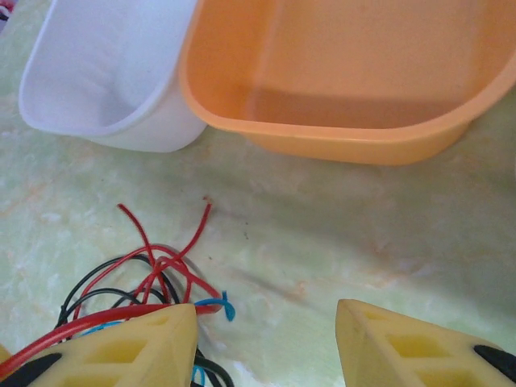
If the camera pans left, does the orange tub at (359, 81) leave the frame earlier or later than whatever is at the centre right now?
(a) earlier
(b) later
a

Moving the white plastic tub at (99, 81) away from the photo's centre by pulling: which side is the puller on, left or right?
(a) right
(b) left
b

